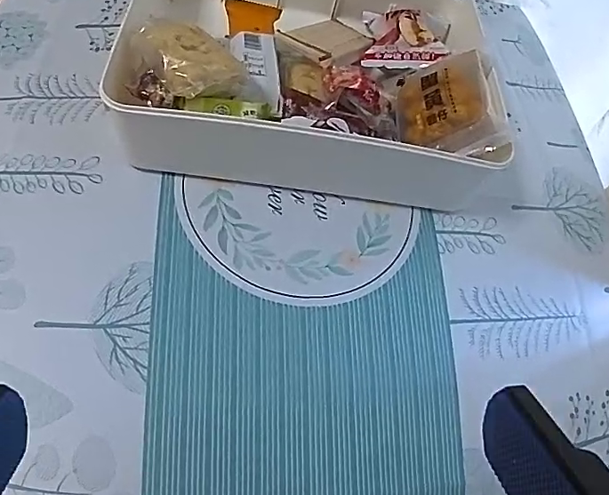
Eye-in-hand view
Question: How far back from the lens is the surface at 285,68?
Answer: About 18.3 inches

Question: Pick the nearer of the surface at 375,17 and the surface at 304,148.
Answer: The surface at 304,148

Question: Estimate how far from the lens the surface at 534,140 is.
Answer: About 21.8 inches

